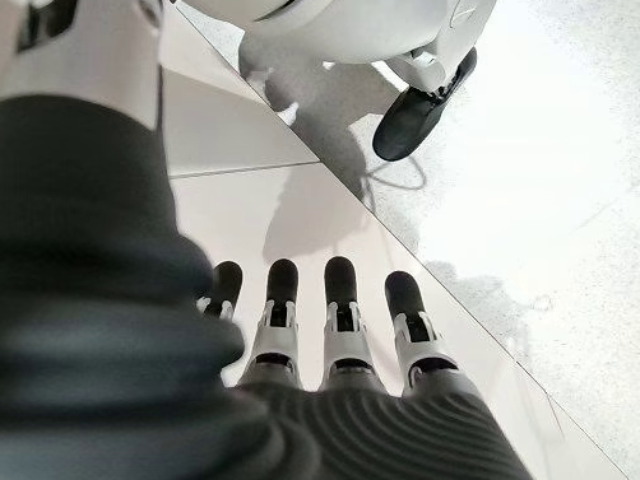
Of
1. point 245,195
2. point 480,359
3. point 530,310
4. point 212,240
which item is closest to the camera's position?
point 212,240

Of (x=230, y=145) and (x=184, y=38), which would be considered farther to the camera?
(x=184, y=38)

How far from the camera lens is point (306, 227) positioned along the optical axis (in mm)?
359

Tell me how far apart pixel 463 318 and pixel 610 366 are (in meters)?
0.22

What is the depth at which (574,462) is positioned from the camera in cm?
44.8

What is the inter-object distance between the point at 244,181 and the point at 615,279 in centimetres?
50.7

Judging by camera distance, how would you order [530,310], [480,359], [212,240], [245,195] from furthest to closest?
[530,310]
[480,359]
[245,195]
[212,240]

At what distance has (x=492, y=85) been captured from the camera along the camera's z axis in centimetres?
55.0

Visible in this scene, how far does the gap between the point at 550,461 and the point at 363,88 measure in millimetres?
480

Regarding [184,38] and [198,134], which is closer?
[198,134]

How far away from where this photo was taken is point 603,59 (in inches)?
20.31

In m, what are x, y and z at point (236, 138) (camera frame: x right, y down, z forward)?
(-0.082, -0.099, 0.377)

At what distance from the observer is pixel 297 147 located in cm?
51.7

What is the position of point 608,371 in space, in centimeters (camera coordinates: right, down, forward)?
(36.8, 16.4, 57.8)

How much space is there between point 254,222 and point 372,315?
0.405ft

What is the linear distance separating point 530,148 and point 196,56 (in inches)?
17.79

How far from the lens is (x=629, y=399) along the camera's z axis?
0.57 metres

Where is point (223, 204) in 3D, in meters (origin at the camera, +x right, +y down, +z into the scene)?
(-0.068, -0.025, 0.277)

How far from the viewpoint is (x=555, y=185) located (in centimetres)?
55.8

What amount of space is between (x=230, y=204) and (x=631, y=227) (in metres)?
0.53

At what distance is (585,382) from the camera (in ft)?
1.93

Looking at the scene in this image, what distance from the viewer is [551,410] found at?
52.6cm

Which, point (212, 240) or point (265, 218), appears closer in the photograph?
point (212, 240)
